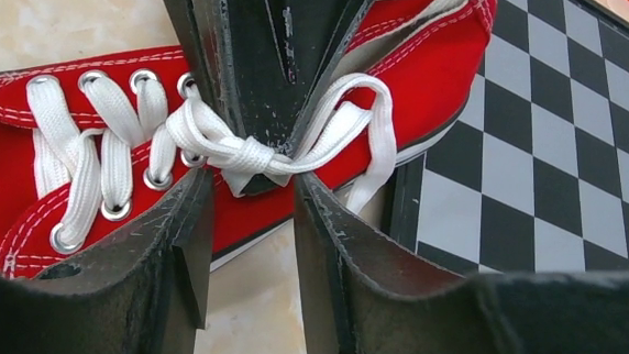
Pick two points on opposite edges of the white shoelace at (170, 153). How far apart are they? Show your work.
Real size ~ 12.2 cm
Endpoints: (34, 166), (394, 132)
Size in pixels = sqrt((394 - 34)**2 + (166 - 132)**2) = 362 px
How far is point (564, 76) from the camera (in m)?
0.30
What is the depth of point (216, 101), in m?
0.14
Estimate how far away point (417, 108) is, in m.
0.19
